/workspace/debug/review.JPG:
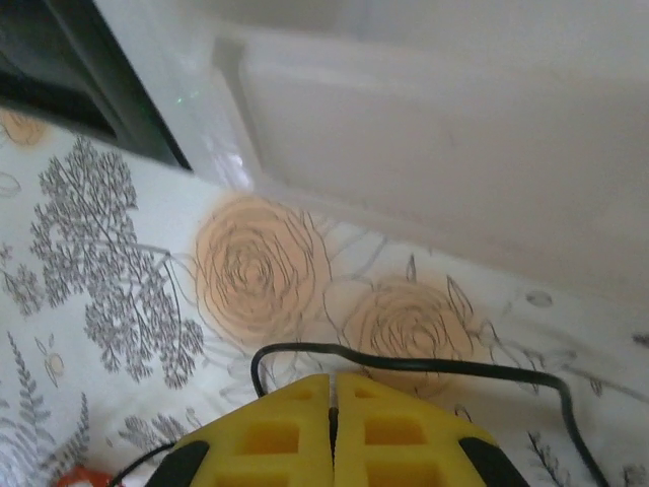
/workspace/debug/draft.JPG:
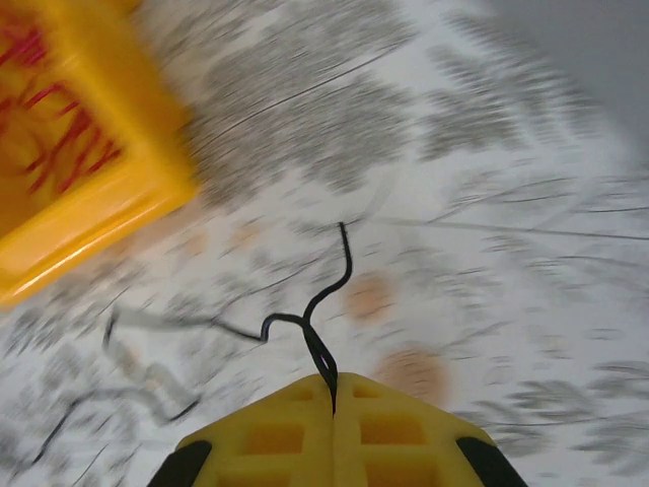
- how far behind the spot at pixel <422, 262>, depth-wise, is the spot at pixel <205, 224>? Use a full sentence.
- The front-to-back separation from the spot at pixel <422, 262> back to the spot at pixel <205, 224> is 3.4 cm.
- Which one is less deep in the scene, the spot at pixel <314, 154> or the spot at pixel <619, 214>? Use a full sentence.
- In the comparison between the spot at pixel <314, 154> and the spot at pixel <619, 214>, the closer to the camera is the spot at pixel <619, 214>.
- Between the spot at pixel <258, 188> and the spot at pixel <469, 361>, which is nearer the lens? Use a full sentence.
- Of the spot at pixel <469, 361> and the spot at pixel <258, 188>, the lower depth value goes to the spot at pixel <469, 361>.
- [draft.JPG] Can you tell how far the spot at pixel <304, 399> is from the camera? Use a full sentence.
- The image puts the spot at pixel <304, 399> at a depth of 7.7 cm.
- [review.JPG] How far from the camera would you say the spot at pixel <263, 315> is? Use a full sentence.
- Seen from the camera, the spot at pixel <263, 315> lies at a depth of 10.3 cm.
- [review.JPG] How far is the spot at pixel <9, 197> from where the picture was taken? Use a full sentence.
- The image puts the spot at pixel <9, 197> at a depth of 14.2 cm.
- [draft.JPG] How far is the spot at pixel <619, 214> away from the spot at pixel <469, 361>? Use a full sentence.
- The 3D distance between the spot at pixel <619, 214> and the spot at pixel <469, 361> comes to 7.9 cm.
